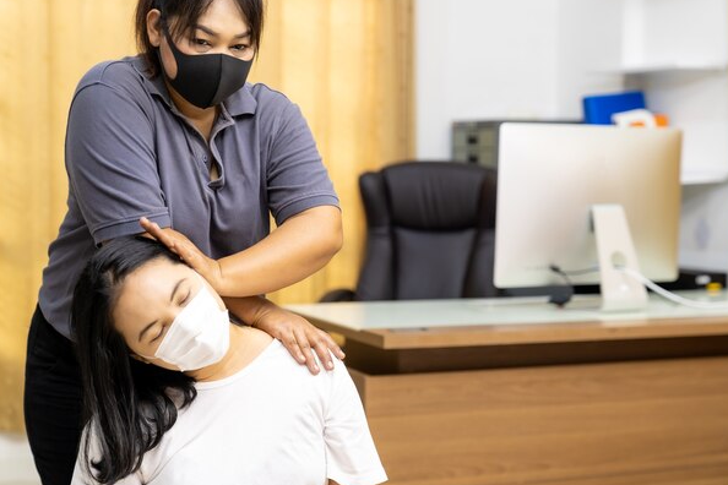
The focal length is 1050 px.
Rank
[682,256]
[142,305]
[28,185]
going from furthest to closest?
[682,256], [28,185], [142,305]

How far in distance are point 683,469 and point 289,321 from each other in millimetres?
1509

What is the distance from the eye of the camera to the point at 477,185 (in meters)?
3.99

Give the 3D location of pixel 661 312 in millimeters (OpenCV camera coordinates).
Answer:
(827, 196, 2915)

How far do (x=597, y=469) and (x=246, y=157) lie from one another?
1428 millimetres

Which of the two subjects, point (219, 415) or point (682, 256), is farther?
point (682, 256)

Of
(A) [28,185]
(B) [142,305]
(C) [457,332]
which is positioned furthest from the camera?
(A) [28,185]

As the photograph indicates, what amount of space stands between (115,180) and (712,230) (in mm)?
3247

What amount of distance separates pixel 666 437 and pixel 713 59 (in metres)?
2.05

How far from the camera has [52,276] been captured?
1726mm

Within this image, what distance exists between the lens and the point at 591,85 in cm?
467

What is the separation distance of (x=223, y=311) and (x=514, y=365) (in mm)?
1285

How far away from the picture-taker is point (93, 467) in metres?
1.47

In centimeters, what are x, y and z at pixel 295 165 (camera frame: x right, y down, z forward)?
(-11, -13, 171)

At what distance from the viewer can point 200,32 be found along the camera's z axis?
1.55m

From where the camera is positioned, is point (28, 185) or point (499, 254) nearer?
point (499, 254)

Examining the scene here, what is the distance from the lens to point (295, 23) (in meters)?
4.11

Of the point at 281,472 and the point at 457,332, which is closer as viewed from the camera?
the point at 281,472

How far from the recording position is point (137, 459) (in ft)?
4.82

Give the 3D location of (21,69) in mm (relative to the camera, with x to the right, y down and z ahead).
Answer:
(-1211, -613, 3697)

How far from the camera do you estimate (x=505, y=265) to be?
2775 mm

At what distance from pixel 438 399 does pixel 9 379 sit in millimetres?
1939

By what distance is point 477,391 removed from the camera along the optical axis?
2.54m
